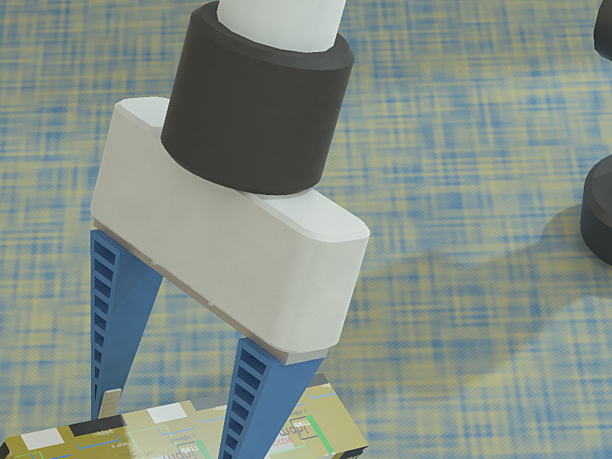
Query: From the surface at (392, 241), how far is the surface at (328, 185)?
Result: The surface at (328, 185) lies at a distance from the surface at (392, 241) of about 0.059 meters.
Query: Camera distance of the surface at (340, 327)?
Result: The distance from the camera to the surface at (340, 327) comes out to 0.792 meters.
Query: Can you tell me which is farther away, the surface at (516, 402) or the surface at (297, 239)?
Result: Checking the surface at (516, 402) against the surface at (297, 239), the farther from the camera turns out to be the surface at (516, 402).
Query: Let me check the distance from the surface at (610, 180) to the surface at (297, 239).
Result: A string stretched from the surface at (610, 180) to the surface at (297, 239) would measure 0.453 meters.
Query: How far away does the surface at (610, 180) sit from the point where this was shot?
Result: The distance from the camera to the surface at (610, 180) comes out to 1.185 meters.
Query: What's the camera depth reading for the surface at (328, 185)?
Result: The surface at (328, 185) has a depth from the camera of 1.236 meters.
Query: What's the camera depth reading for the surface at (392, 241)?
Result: The camera is separated from the surface at (392, 241) by 1.202 meters.
